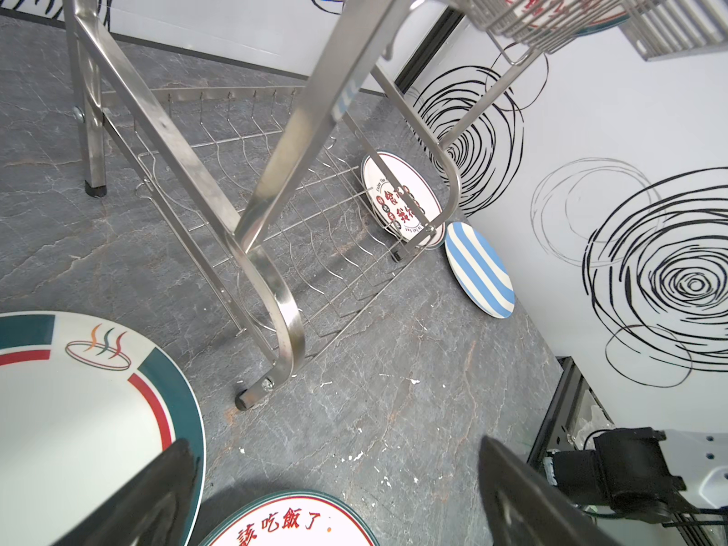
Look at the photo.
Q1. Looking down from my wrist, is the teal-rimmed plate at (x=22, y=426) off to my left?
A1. Yes.

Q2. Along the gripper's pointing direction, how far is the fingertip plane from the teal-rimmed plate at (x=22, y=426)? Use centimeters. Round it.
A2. 7cm ahead.

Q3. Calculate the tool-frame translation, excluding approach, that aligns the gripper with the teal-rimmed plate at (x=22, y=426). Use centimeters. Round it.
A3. It's 20cm to the left and 8cm down in the gripper's frame.

